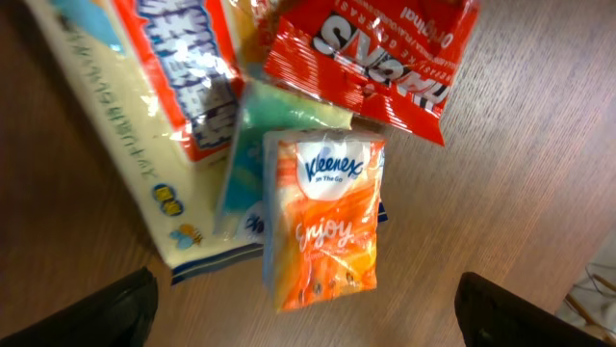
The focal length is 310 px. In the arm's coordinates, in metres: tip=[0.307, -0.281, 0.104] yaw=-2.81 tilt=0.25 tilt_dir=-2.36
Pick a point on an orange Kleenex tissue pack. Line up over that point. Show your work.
Orange Kleenex tissue pack: pixel (323, 163)
Going straight down, the gripper lands at: (285, 231)
Error right in the image ≈ 0.017 m
Error up in the image ≈ 0.027 m
Image right, in the arm's axes = (cos(yaw), sin(yaw)) = (cos(-2.81), sin(-2.81)) = (-0.946, -0.326)
Image up, in the arm's axes = (-sin(yaw), cos(yaw)) = (0.326, -0.946)
Move = error right × image right + error up × image up = 0.017 × (-0.946, -0.326) + 0.027 × (0.326, -0.946) = (-0.007, -0.031) m
New position = tip + move = (0.307, -0.281) + (-0.007, -0.031) = (0.300, -0.312) m
Length of the move = √((-0.007)² + (-0.031)²) = 0.032 m
Lined up to begin with (within 0.02 m)? 0.032 ≥ 0.02, so no
